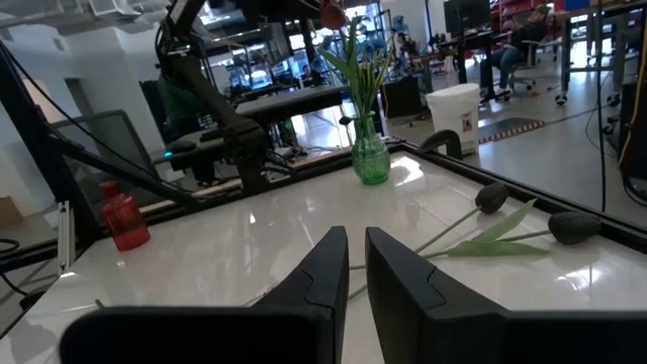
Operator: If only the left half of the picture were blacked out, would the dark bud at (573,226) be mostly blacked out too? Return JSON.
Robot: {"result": "no"}
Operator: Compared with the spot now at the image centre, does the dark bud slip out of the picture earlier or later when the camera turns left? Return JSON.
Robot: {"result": "earlier"}
